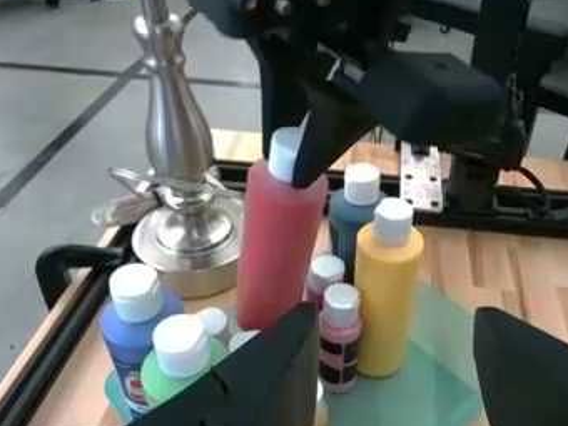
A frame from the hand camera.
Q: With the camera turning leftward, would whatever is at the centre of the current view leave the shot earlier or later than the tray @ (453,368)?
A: later
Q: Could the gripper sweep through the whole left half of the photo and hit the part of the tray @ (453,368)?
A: no
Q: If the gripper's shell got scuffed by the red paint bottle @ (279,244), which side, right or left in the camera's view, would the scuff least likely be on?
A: right
